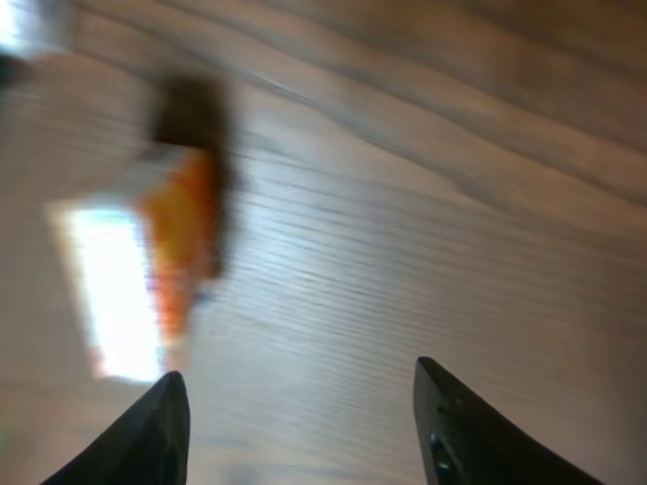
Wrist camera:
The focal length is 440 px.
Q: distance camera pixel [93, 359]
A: 9.2 inches.
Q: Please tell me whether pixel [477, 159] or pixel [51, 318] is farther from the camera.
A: Pixel [51, 318].
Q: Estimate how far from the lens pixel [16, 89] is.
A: 6.1 inches.
